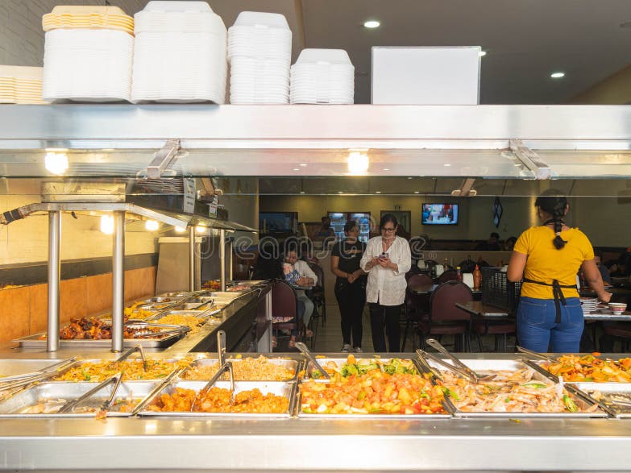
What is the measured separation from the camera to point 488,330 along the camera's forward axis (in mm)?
5236

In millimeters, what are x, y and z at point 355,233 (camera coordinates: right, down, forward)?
(520, -42, 6778)

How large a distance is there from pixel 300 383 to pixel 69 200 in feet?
4.63

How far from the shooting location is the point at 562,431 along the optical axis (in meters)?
1.44

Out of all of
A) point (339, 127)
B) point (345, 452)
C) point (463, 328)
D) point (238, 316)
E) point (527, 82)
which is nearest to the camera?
point (345, 452)

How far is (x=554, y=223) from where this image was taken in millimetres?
3681

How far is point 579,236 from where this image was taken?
3697mm

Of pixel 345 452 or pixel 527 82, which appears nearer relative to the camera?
pixel 345 452

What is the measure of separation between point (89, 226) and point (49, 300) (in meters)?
1.38

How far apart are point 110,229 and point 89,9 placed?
152 cm

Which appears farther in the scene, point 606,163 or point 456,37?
point 456,37

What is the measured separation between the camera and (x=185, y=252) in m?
5.07

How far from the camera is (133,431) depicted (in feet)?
4.71

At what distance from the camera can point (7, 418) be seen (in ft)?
5.06

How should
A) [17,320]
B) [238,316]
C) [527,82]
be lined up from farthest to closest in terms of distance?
[527,82] → [238,316] → [17,320]

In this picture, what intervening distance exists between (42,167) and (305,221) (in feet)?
43.6

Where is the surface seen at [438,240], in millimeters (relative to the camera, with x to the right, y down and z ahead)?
(3611, 118, 15393)

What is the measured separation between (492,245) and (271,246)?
546cm

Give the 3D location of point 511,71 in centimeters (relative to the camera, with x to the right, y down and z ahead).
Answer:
(279, -235, 748)

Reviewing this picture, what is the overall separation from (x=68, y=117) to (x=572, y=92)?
28.4 ft

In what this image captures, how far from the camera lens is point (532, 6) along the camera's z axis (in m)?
5.41

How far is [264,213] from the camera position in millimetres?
14960

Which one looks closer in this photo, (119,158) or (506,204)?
(119,158)
